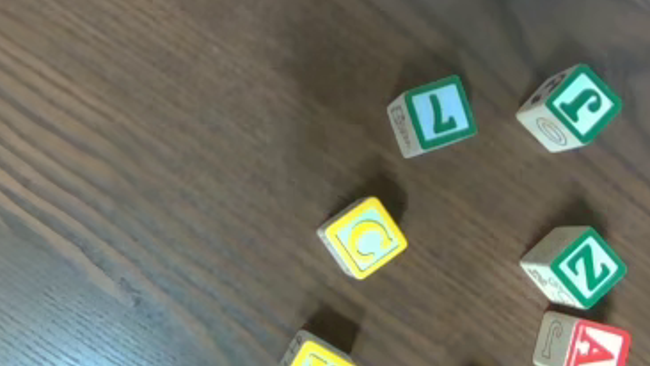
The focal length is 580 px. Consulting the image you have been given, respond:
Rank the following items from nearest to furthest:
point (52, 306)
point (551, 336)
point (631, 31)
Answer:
point (52, 306)
point (551, 336)
point (631, 31)

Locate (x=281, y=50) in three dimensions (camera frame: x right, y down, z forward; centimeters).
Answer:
(-2.4, -7.0, 31.0)

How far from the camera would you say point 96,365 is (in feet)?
0.916

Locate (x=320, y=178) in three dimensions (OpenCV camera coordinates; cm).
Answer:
(-0.3, -0.2, 30.7)

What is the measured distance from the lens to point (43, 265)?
0.280 metres

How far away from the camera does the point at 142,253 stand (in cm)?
28.8

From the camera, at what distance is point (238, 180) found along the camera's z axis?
0.300 m

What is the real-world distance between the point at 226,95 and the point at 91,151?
0.249ft

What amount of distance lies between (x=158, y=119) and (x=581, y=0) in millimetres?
242

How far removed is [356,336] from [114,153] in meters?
0.158

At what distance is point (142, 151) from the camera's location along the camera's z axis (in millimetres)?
293

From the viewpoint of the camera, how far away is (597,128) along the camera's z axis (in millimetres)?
300

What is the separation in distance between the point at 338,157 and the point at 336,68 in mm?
48

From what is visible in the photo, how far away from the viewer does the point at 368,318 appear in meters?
0.304

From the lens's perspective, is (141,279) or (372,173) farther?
(372,173)

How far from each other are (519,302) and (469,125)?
0.102m

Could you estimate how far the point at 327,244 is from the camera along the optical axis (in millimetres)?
294

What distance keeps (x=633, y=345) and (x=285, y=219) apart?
0.665 ft

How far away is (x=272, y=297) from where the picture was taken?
0.973ft

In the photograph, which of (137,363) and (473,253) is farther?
(473,253)

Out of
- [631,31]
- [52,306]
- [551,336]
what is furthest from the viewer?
[631,31]

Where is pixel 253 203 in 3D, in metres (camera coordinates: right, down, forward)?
(-0.038, 0.011, 0.300)

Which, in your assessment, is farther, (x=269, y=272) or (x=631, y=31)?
(x=631, y=31)
